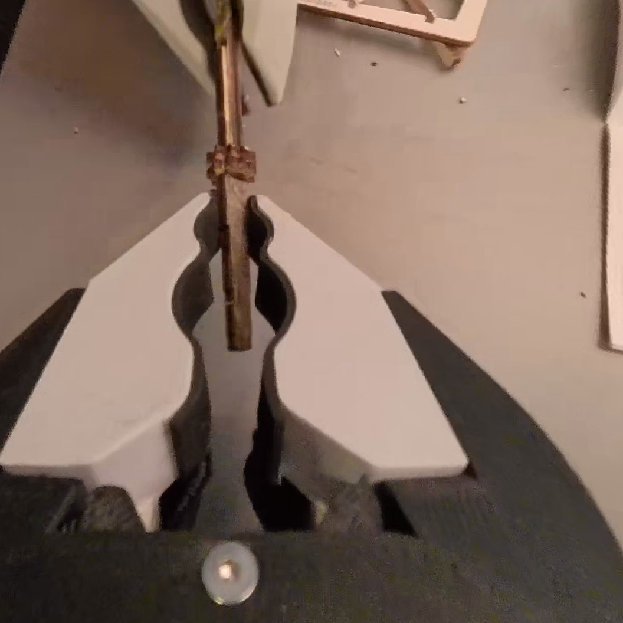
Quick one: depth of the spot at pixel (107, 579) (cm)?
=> 5.0 cm from the camera.
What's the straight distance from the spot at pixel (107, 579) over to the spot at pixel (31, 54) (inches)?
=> Best guess: 9.0 in.
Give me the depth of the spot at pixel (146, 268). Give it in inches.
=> I'd estimate 3.7 in.
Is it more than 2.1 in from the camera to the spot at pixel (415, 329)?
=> Yes.
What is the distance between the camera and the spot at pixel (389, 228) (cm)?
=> Close to 18.6 cm.
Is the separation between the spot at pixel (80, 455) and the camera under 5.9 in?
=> Yes.
